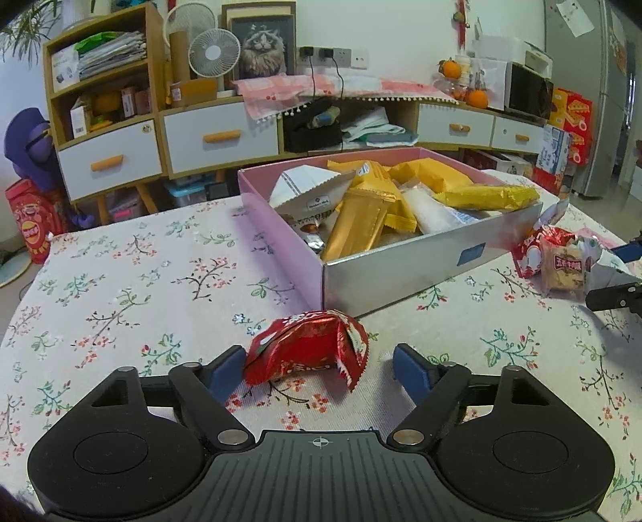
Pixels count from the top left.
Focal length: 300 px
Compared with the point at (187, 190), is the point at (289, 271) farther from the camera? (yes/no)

no

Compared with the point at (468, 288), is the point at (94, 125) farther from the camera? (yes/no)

yes

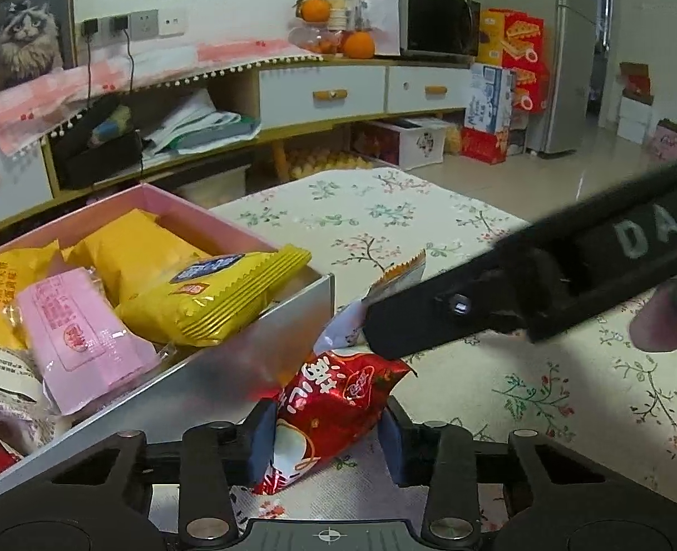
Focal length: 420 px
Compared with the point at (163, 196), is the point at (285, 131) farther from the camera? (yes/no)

yes

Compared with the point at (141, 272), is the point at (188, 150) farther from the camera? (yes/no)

yes

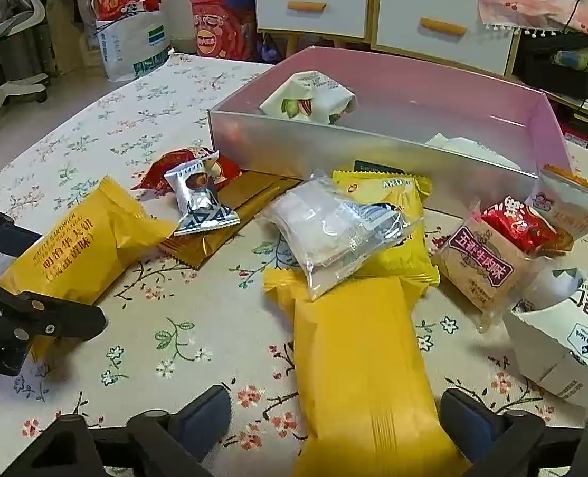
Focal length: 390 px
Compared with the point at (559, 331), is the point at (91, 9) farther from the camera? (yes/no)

yes

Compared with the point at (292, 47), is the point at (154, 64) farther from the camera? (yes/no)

yes

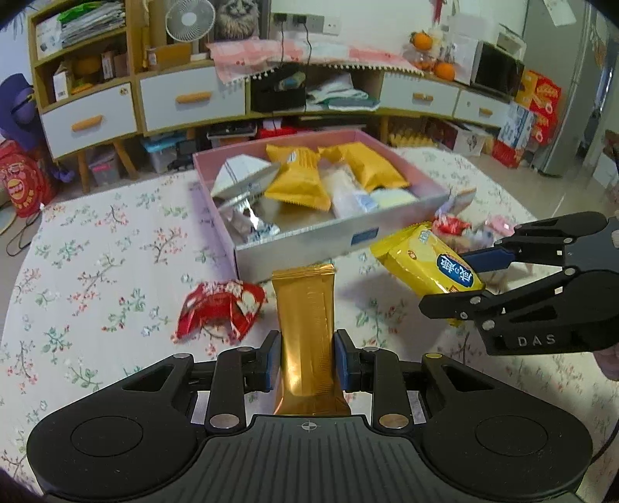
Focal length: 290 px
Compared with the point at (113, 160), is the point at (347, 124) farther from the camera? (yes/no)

yes

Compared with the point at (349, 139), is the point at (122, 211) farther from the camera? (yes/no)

no

